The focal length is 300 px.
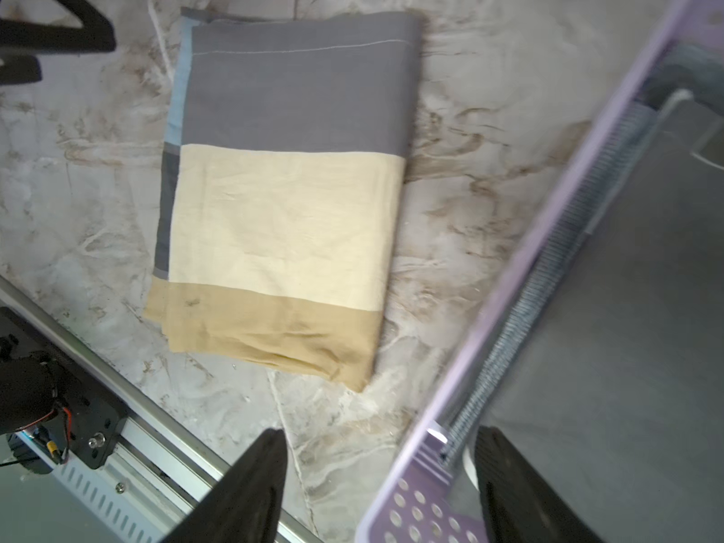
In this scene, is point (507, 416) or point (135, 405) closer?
point (507, 416)

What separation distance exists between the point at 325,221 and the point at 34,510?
452 millimetres

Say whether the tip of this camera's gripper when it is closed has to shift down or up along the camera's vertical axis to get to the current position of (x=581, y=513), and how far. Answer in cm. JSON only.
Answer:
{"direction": "down", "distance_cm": 8.0}

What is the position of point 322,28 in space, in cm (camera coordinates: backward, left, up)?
(-25.6, 3.2, 18.9)

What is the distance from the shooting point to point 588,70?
20.9cm

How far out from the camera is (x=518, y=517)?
67 millimetres

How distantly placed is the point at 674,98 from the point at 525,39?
116 millimetres

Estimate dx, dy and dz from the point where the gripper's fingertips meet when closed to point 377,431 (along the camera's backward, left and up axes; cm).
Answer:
(-16.5, -0.7, -7.7)

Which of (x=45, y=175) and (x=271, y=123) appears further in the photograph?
(x=45, y=175)

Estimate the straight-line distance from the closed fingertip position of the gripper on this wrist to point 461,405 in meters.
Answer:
0.127

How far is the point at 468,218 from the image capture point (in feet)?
0.774

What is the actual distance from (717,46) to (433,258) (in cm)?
18.3

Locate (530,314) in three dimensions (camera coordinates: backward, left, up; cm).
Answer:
(-17.7, -10.2, -2.4)

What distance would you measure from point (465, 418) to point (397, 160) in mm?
178

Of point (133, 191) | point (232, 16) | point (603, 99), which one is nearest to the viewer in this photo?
point (603, 99)

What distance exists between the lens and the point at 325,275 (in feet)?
0.817

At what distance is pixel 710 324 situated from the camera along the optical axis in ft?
0.476

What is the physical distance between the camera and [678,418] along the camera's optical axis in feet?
0.502

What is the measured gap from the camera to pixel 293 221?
256 millimetres

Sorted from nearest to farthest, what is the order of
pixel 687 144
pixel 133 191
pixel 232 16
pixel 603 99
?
1. pixel 687 144
2. pixel 603 99
3. pixel 232 16
4. pixel 133 191

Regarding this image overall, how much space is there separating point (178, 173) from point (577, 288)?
330 mm

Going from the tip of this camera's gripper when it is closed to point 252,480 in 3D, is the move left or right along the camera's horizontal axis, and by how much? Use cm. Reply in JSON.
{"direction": "left", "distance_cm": 3.3}

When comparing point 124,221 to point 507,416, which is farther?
point 124,221

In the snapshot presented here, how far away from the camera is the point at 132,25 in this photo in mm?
319

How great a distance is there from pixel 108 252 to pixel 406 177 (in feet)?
1.030

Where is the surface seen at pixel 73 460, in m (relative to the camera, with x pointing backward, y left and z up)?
(-0.347, 0.305, -0.188)

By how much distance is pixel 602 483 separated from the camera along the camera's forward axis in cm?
16.3
